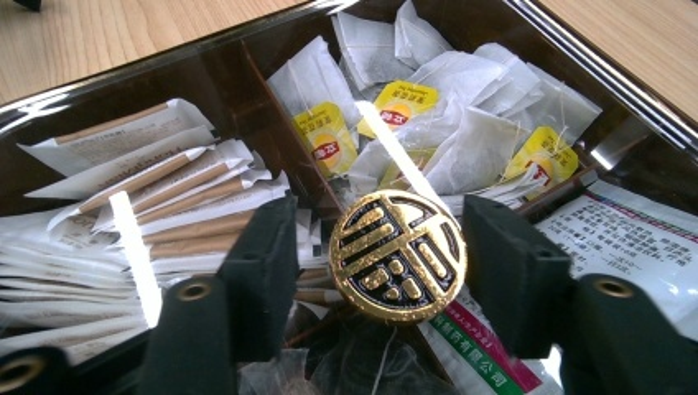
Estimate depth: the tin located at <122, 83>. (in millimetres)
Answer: 145 millimetres.
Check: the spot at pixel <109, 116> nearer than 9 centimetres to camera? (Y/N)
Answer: N.
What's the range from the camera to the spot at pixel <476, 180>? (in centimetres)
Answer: 14.3 centimetres.
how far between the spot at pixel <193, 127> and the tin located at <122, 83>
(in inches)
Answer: 1.2 inches.
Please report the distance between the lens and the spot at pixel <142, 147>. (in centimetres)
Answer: 15.1 centimetres.
